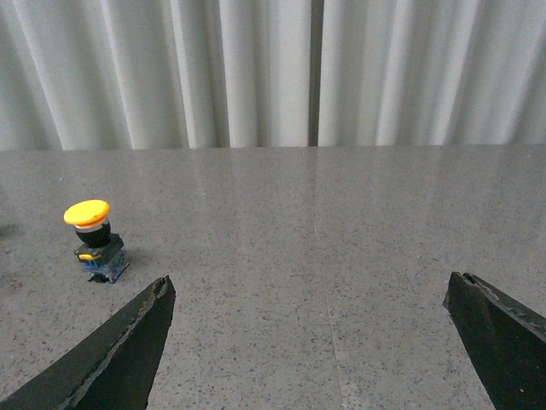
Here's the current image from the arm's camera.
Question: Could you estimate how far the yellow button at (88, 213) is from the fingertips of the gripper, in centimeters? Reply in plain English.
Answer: Straight-line range from the fingertips to the yellow button at (88, 213): 26.8 centimeters.

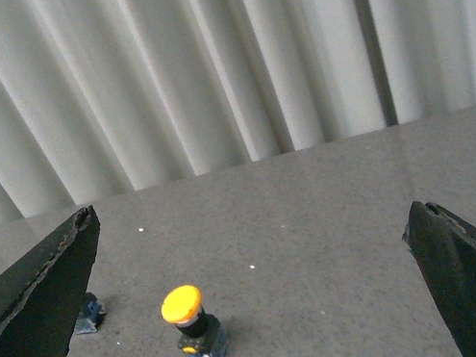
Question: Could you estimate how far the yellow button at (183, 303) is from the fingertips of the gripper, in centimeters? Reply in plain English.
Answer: Straight-line range from the fingertips to the yellow button at (183, 303): 25.8 centimeters.

